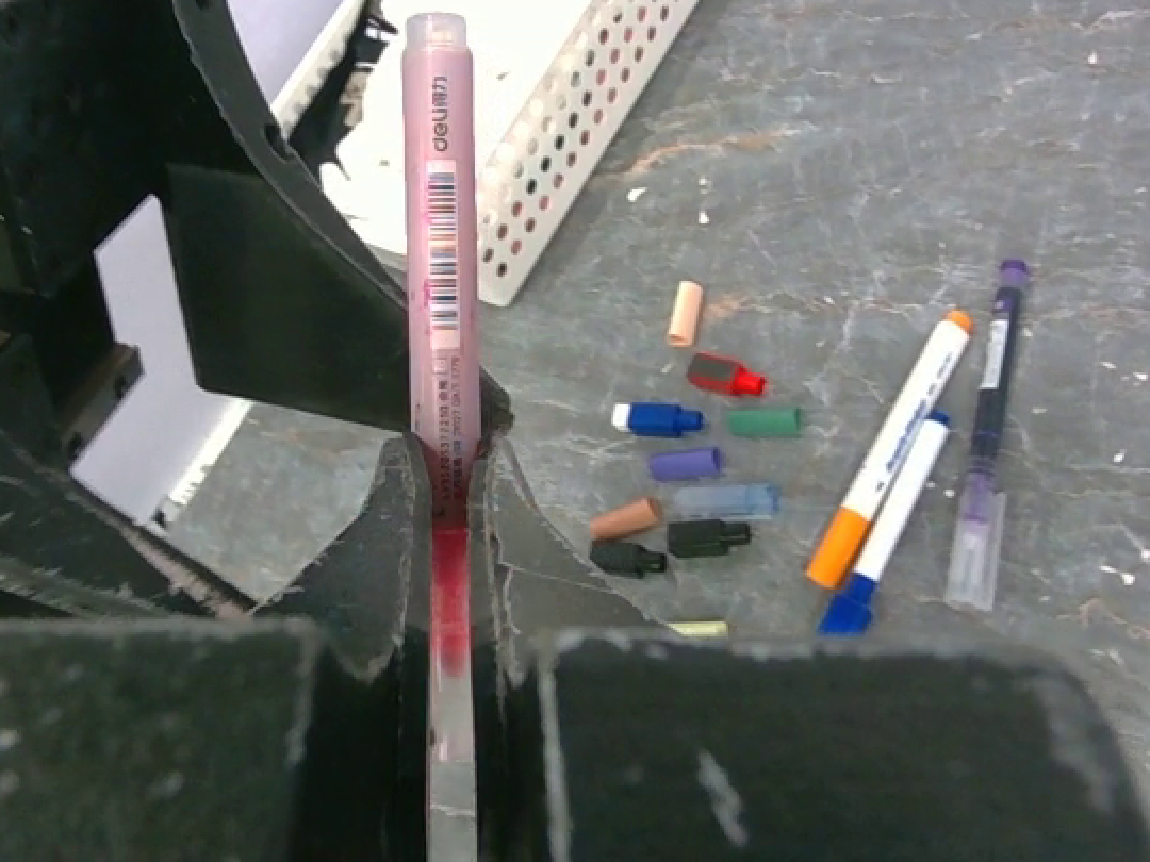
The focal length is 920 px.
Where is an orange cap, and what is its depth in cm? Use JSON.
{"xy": [831, 562], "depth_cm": 35.1}
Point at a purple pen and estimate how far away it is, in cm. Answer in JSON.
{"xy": [980, 501], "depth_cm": 33.3}
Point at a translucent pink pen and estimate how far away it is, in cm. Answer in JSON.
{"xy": [435, 58], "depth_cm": 14.1}
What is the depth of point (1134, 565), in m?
0.30
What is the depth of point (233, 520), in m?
0.56
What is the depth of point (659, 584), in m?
0.39
